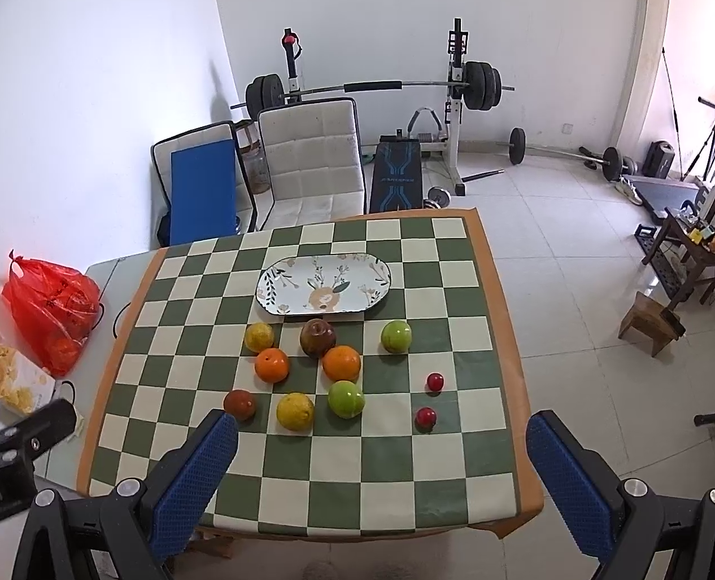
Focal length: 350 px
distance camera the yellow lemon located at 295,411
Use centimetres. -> 50.9
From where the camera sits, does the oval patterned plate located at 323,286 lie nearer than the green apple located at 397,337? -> no
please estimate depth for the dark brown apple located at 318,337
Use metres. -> 0.593
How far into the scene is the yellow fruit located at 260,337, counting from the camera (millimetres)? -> 612
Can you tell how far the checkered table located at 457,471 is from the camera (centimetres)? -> 46.5
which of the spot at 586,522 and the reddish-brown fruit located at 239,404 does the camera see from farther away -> reddish-brown fruit located at 239,404
